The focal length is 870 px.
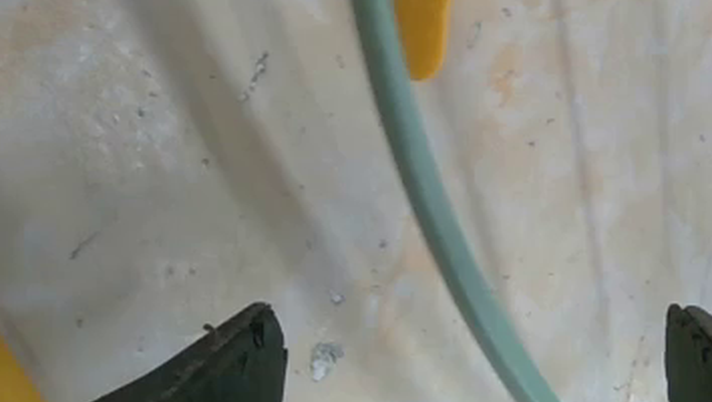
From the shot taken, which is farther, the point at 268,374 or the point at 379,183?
the point at 379,183

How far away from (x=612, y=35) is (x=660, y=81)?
0.03m

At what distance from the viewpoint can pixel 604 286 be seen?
261 millimetres

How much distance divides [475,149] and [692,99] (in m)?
0.10

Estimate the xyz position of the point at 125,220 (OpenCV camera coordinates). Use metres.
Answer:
(-0.041, 0.004, 0.164)

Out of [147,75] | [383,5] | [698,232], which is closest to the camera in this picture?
[147,75]

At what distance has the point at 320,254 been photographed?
0.19 m

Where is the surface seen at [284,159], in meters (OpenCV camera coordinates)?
(-0.014, -0.008, 0.183)

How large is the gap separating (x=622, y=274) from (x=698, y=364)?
151 mm

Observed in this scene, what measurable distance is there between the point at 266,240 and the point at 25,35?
60mm

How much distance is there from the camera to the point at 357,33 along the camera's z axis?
18.9cm

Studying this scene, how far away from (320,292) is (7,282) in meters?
0.07

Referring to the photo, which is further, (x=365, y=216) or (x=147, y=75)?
(x=365, y=216)

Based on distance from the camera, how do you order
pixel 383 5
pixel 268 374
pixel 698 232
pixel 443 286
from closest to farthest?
pixel 268 374, pixel 383 5, pixel 443 286, pixel 698 232

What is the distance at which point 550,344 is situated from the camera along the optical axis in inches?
9.78

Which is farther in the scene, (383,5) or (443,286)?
(443,286)

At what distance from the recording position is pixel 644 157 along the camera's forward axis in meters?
0.27

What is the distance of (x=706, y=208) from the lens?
0.29 meters

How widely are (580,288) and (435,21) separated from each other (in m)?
0.11

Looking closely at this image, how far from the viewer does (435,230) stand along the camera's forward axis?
213 millimetres

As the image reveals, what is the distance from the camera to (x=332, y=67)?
0.614ft

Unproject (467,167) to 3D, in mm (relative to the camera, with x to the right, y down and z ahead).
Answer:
(28, -8, 217)

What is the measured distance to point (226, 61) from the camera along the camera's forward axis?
172mm
